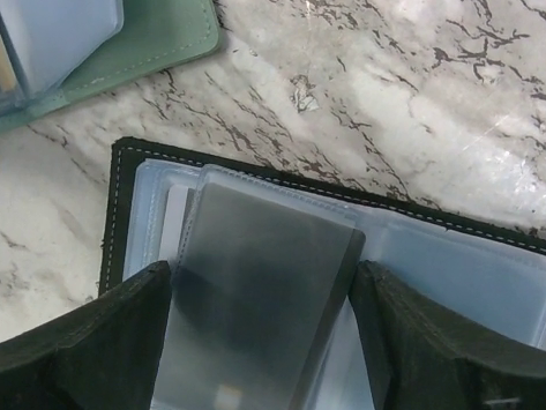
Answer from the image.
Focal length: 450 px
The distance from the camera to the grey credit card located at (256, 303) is 149 mm.
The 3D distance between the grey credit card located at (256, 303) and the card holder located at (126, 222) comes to 53 mm.
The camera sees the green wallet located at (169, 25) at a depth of 143 mm.
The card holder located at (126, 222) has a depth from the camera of 158 mm.
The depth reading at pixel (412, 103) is 139 mm.
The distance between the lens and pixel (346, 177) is 148 mm.
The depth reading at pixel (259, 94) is 148 mm.
